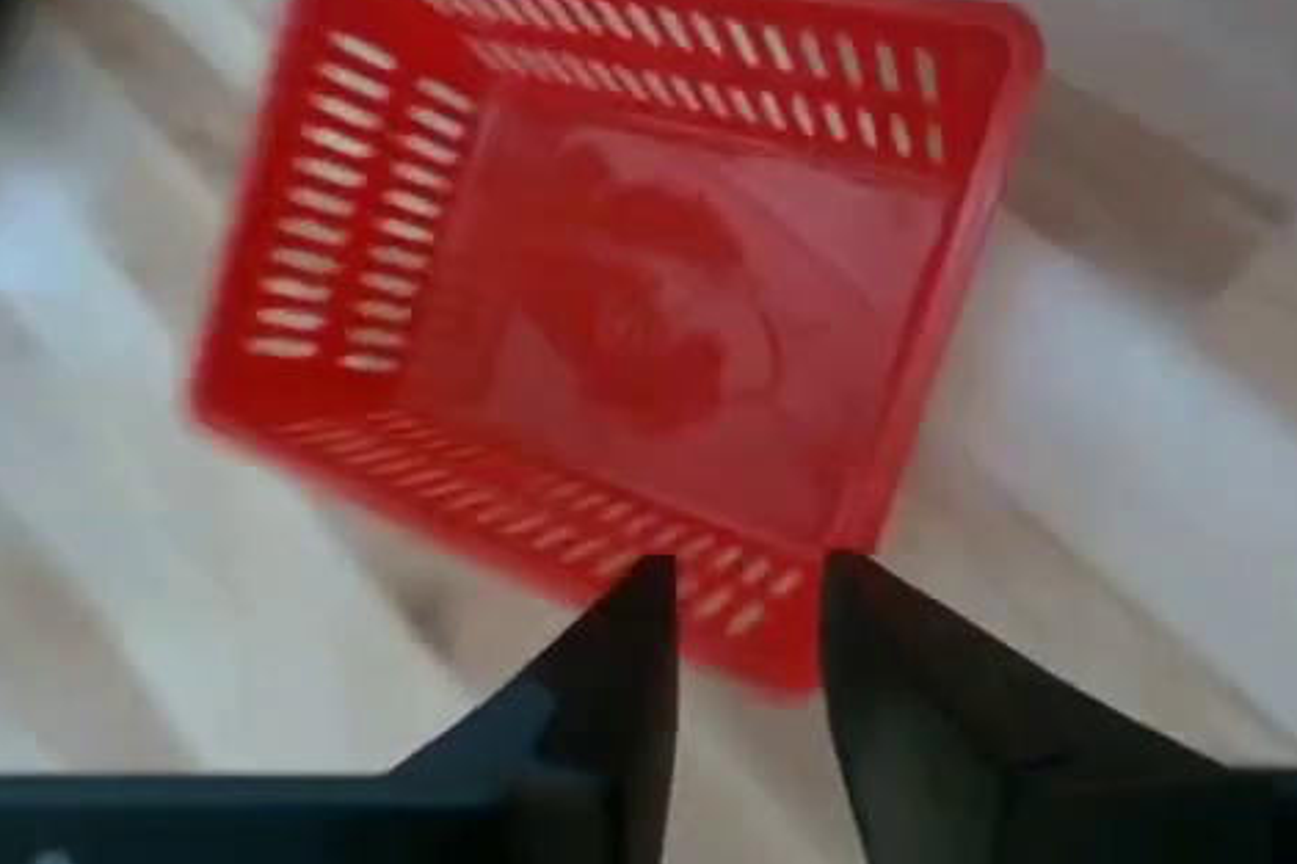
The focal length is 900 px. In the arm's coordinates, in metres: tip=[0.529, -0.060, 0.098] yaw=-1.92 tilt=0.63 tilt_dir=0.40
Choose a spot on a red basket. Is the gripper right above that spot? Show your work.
Red basket: pixel (630, 296)
Where the gripper would land: (902, 556)
Error right in the picture ≈ -0.064 m
Error up in the picture ≈ 0.063 m
Picture right, in the arm's axes = (cos(yaw), sin(yaw)) = (cos(-1.92), sin(-1.92)) = (-0.342, -0.940)
Picture up, in the arm's axes = (-sin(yaw), cos(yaw)) = (0.940, -0.342)
Move = error right · picture right + error up · picture up = -0.064 · (-0.342, -0.940) + 0.063 · (0.940, -0.342) = (0.081, 0.039) m
New position = tip + move = (0.529, -0.060) + (0.081, 0.039) = (0.610, -0.021) m
Length of the move = √(0.081² + 0.039²) = 0.090 m
Lined up (within 0.02 m)? 0.090 ≥ 0.02, so no
